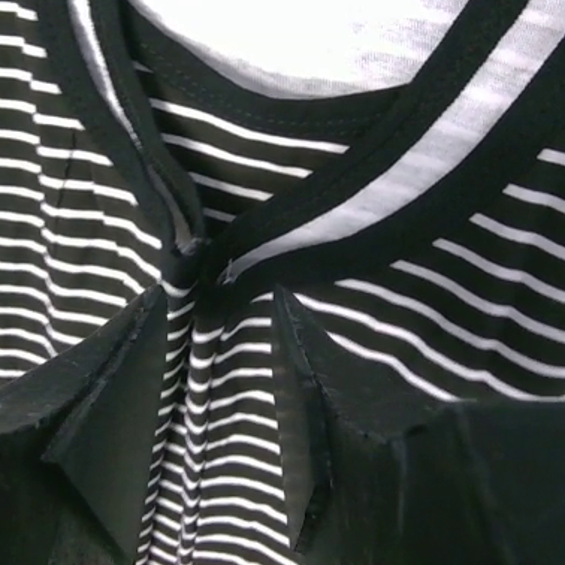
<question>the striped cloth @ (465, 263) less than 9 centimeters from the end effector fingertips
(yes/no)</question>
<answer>Yes</answer>
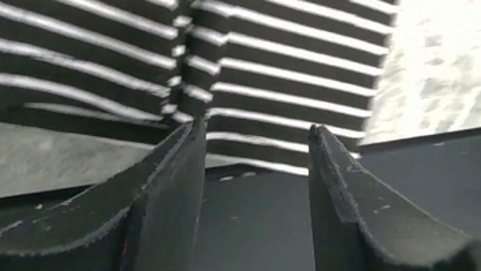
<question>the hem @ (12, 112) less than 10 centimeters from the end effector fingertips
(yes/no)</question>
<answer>Yes</answer>
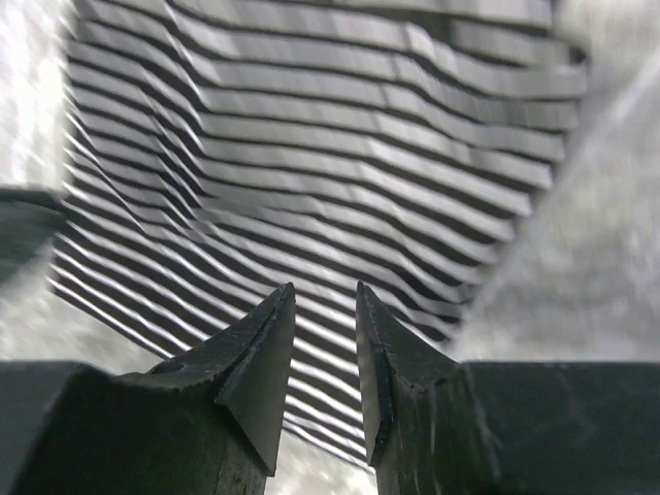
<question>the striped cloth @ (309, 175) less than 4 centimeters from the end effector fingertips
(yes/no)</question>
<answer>No</answer>
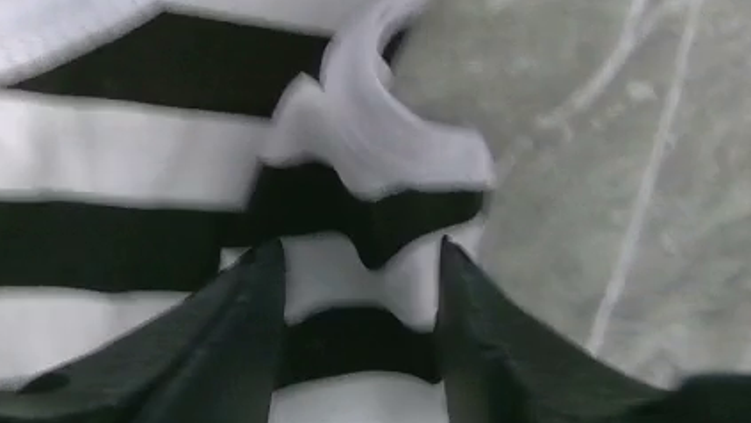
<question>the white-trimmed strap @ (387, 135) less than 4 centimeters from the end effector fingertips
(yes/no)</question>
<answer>Yes</answer>
